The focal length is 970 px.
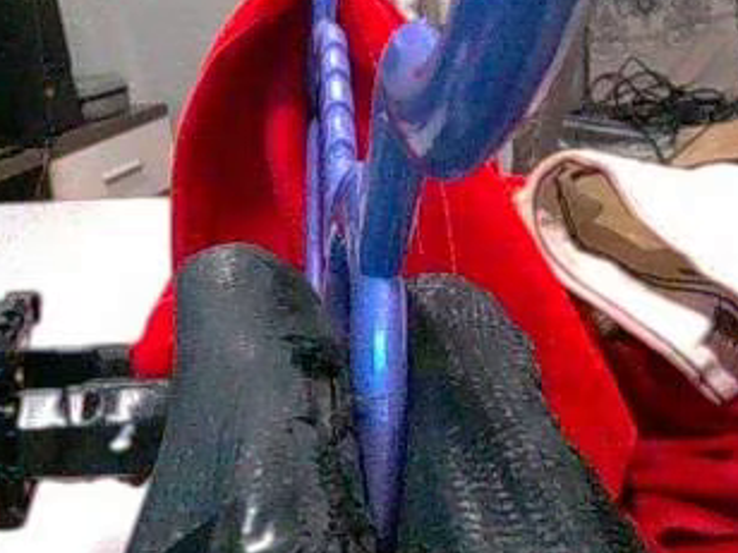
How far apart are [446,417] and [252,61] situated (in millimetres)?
154

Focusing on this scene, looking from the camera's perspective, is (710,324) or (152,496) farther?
(710,324)

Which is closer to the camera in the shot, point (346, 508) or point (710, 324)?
point (346, 508)

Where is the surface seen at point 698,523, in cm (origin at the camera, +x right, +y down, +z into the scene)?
(10.2, 7.7, 31.9)

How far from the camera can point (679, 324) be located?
0.335 metres

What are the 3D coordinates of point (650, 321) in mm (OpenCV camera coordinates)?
(93, 15, 336)

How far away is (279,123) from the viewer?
0.220 m

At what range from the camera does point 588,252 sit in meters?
0.363

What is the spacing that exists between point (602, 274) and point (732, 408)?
6.1 cm

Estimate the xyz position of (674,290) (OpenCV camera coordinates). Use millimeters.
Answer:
(103, 5, 344)

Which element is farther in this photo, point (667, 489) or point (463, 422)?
point (667, 489)

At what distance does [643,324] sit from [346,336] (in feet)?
0.878

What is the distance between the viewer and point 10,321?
0.964 feet

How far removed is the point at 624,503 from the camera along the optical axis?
13.16 inches

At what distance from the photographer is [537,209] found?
372 millimetres

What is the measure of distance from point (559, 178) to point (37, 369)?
7.90 inches

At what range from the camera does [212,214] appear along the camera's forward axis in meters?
0.255

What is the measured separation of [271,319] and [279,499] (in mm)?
20

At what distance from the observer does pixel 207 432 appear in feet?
0.216

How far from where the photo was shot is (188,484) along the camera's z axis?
0.063 metres

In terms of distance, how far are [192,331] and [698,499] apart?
0.283 metres
